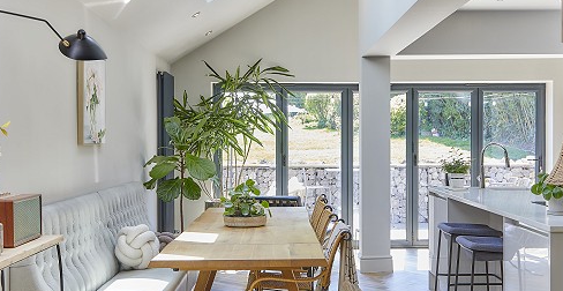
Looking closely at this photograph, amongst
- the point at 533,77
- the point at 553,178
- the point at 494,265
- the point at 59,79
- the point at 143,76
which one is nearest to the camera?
the point at 553,178

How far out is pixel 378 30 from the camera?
210 inches

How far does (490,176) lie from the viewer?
7.90 meters

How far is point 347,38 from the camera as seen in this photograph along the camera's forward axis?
767cm

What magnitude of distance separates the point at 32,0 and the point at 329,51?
14.9ft

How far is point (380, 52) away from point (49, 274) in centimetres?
385

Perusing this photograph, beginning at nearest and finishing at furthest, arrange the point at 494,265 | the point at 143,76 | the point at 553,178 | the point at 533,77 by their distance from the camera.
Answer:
the point at 553,178 → the point at 494,265 → the point at 143,76 → the point at 533,77

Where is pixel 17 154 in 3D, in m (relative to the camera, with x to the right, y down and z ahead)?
(-1.33, 0.04, 3.26)

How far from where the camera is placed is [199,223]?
454 cm

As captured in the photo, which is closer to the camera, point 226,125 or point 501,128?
point 226,125

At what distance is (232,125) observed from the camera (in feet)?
21.8

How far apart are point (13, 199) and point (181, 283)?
2183 mm

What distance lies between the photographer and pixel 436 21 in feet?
14.5

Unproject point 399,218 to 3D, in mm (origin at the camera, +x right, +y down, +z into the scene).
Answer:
(1495, 926, 7953)

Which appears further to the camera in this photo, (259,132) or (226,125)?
(259,132)

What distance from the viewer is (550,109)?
7700 millimetres

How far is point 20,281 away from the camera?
2959mm

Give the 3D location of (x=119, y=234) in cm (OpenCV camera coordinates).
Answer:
(-114, 63, 450)

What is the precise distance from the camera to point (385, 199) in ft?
21.1

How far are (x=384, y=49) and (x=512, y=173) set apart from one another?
303cm

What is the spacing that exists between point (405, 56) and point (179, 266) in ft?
13.5

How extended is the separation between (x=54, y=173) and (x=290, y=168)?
433 cm

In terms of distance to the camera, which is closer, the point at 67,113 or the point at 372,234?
the point at 67,113
